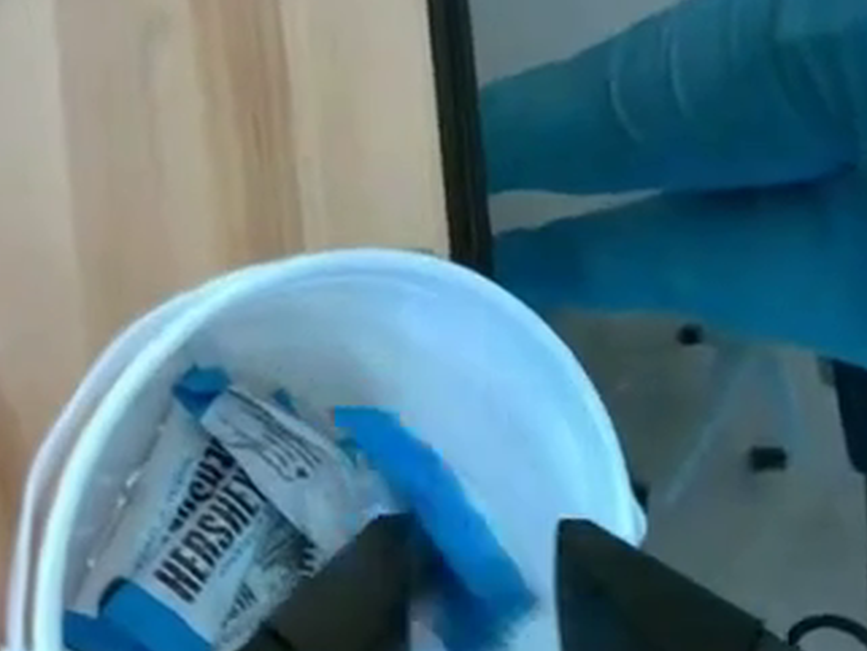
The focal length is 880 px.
TCP lateral offset to the white bucket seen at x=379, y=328: 1.8 cm left.
the white bucket depth along approach from fingertips: 12.7 cm.
